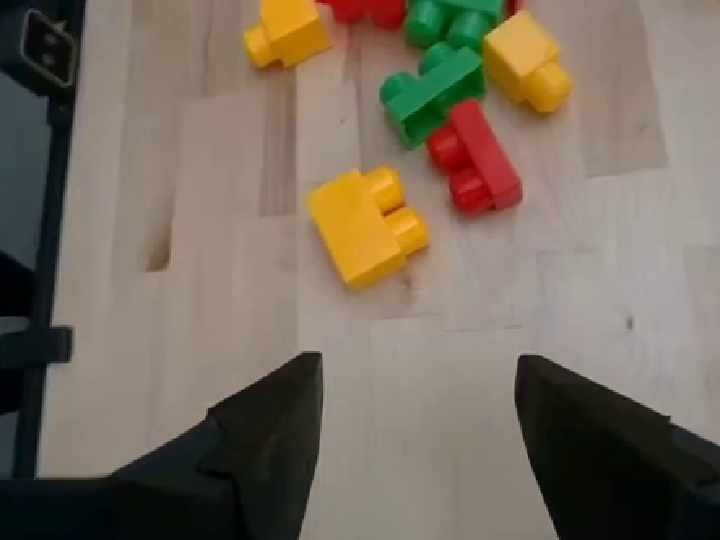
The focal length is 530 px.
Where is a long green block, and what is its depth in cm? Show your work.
Position in the image: (418, 100)
Edges: (391, 119), (479, 57)
Apparent size = √((479 - 391)² + (119 - 57)²) = 108 px
Physical size ≈ 6.5 cm
Distance = focal length × physical size / apparent size = 530 × 6.5 / 108 = 31.9 cm
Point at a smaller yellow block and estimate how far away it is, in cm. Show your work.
Position in the image: (520, 47)
Edges: (495, 30), (563, 105)
Apparent size = √((563 - 495)² + (105 - 30)²) = 101 px
Physical size ≈ 6.2 cm
Distance = focal length × physical size / apparent size = 530 × 6.2 / 101 = 32.5 cm
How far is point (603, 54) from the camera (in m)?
0.339
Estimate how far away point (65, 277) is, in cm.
37.9
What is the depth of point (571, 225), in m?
0.318
